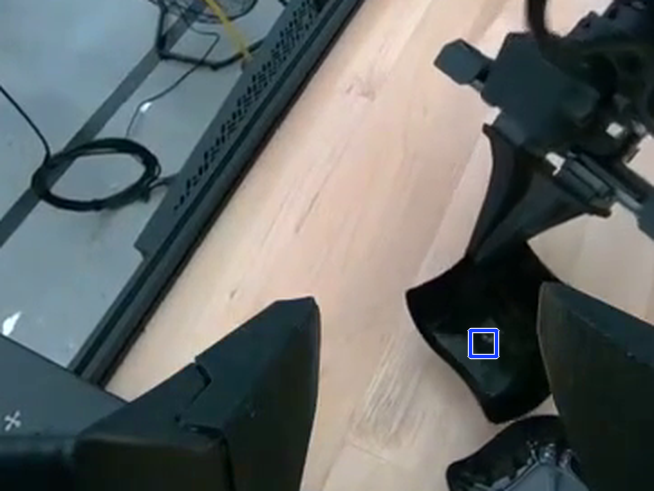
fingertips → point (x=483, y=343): 24.8 cm
